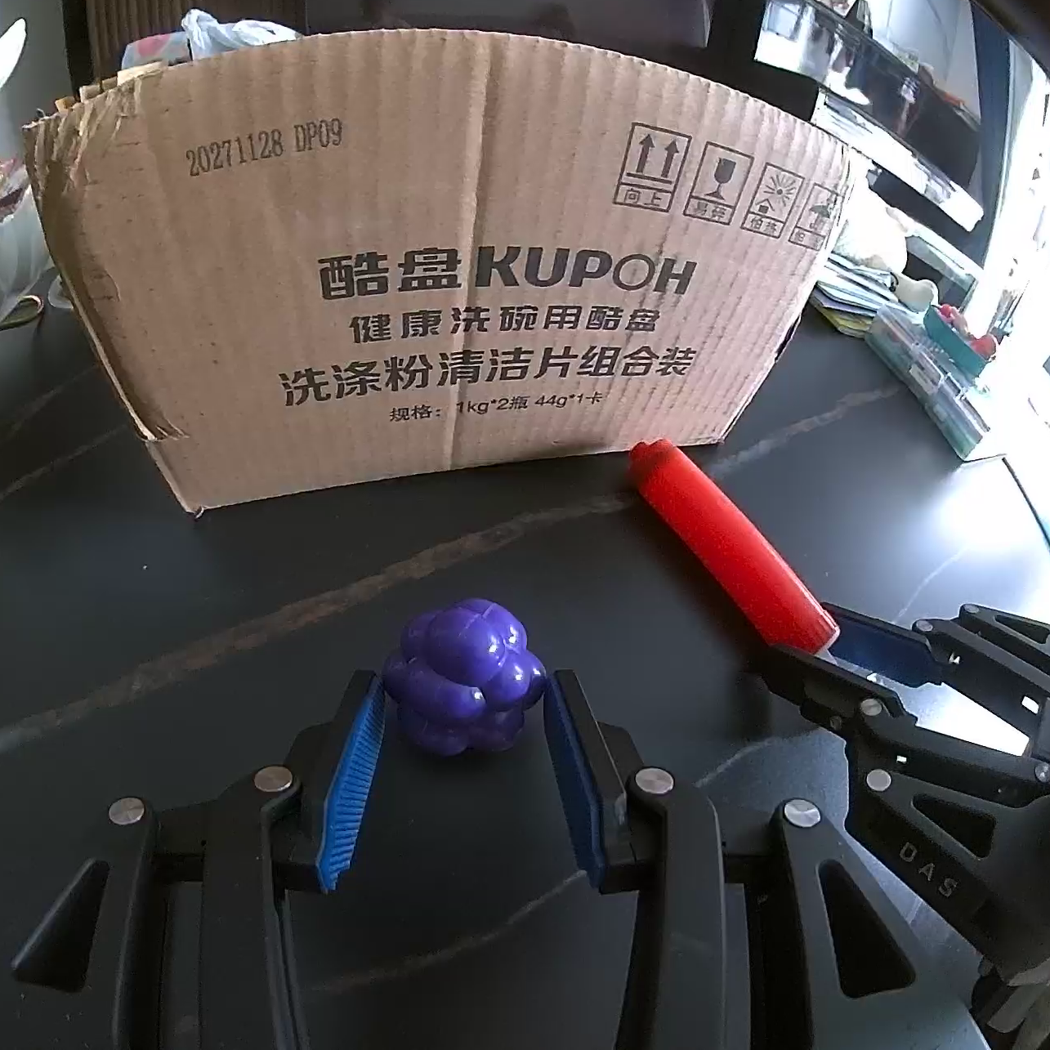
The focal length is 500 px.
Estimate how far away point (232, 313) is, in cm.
10.6
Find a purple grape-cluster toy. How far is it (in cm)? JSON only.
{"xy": [462, 679], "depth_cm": 10.4}
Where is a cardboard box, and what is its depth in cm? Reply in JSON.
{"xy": [354, 255], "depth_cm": 10.1}
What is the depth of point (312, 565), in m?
0.167
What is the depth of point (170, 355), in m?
0.110
